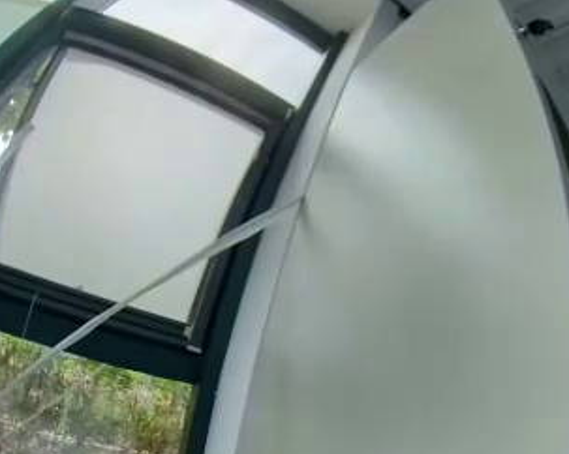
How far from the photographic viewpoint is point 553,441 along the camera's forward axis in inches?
2.26

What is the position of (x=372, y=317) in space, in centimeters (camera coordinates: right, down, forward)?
(6.9, 7.0, 21.0)

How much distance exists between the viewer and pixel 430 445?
0.106 m

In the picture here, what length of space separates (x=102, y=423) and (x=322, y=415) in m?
0.656

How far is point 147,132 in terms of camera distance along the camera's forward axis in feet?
2.910

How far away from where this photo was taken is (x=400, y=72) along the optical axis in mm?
438

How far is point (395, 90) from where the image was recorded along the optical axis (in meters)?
0.416

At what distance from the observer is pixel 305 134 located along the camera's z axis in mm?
926

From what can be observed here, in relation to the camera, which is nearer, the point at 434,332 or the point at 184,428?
the point at 434,332

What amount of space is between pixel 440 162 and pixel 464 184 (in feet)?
0.158

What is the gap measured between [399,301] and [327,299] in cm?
10.9

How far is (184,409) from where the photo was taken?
23.92 inches

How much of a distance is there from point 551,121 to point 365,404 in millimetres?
250

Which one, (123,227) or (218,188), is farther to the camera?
(218,188)

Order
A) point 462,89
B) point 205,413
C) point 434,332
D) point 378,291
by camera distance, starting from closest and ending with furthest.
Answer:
point 434,332, point 378,291, point 462,89, point 205,413

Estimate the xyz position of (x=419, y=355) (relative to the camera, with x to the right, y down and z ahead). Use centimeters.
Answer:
(8.3, 7.6, 14.8)

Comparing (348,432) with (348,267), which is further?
(348,267)

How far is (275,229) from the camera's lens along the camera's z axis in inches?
27.60

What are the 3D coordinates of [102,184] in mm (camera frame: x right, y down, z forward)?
(-494, -138, 780)

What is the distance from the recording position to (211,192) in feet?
2.919

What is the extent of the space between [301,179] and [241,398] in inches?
20.67

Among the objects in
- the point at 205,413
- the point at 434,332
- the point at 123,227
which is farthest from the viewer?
the point at 123,227

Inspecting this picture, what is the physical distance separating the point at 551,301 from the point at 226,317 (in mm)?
652
